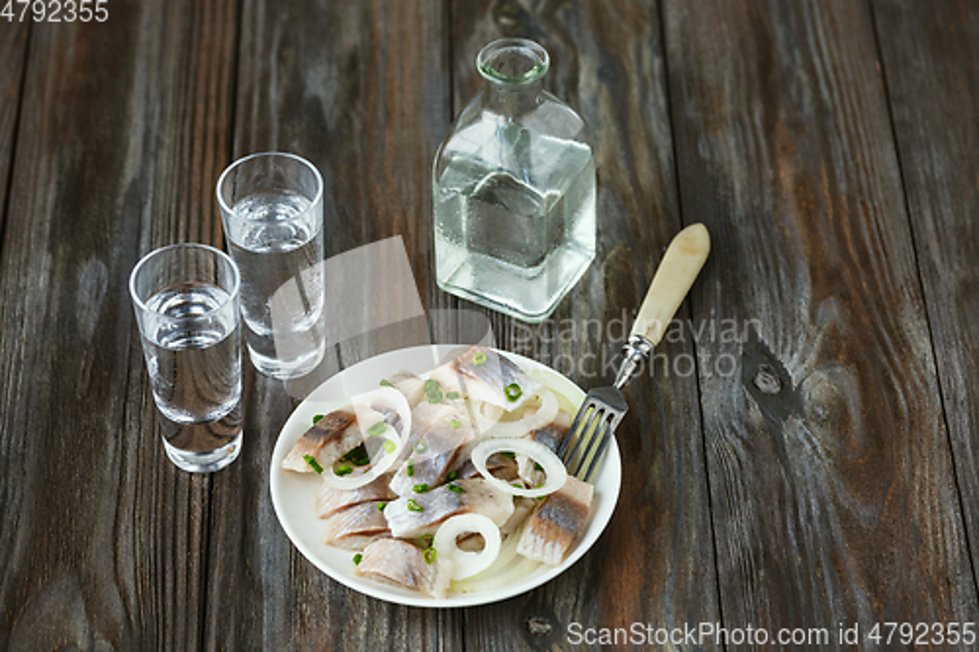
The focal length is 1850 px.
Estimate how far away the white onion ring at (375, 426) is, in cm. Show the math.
Endpoints: (392, 386), (351, 489)
True span ≈ 5.5 cm
Span in pixels = √((392 - 351)² + (489 - 386)²) = 111 px
Distance = focal length · true span / span in pixels = 1850 · 5.5 / 111 = 91.7 cm
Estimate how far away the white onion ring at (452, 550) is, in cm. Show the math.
Endpoints: (432, 546), (500, 546)
True span ≈ 3.2 cm
Span in pixels = 500 - 432 = 68 px
Distance = focal length · true span / span in pixels = 1850 · 3.2 / 68 = 87.1 cm
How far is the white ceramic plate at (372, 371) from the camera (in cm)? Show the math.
Endpoints: (269, 475), (622, 475)
True span ≈ 17.3 cm
Span in pixels = 622 - 269 = 353 px
Distance = focal length · true span / span in pixels = 1850 · 17.3 / 353 = 90.7 cm
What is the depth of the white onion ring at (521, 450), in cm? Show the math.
Endpoints: (475, 467), (565, 467)
True span ≈ 4.4 cm
Span in pixels = 565 - 475 = 90 px
Distance = focal length · true span / span in pixels = 1850 · 4.4 / 90 = 90.4 cm
